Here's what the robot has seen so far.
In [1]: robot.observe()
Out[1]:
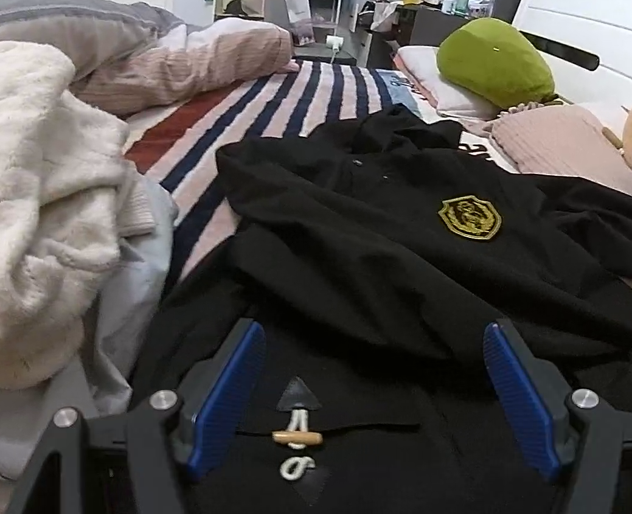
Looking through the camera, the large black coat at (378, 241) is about 32.1cm away.
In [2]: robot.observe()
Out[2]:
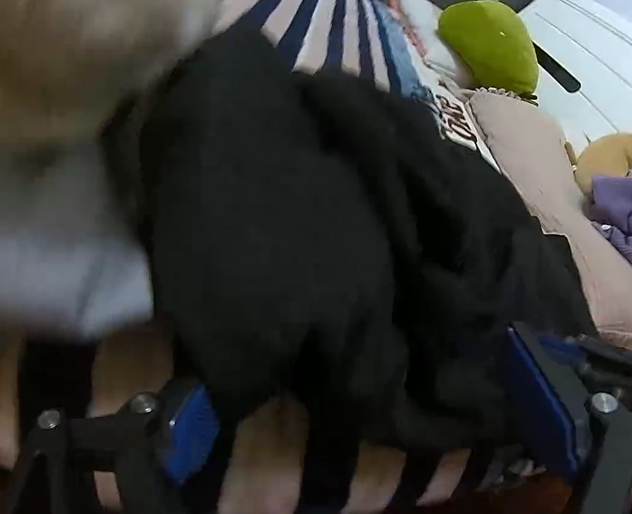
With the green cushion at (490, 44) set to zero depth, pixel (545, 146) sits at -13.0cm.
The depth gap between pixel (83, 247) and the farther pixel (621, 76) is 65.4cm.
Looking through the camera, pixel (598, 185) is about 54.4cm away.
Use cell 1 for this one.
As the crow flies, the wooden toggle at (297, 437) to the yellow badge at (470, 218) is 36.8cm.
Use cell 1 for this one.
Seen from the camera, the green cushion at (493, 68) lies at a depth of 78.4cm.
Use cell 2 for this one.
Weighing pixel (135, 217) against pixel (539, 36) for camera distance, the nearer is pixel (135, 217).
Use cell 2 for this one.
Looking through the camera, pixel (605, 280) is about 41.4cm away.
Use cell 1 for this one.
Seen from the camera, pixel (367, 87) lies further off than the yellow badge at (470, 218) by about 59.1cm.
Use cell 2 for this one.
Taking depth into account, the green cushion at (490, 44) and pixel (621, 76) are 48.6cm apart.
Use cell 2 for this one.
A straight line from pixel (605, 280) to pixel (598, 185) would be 24.5cm long.
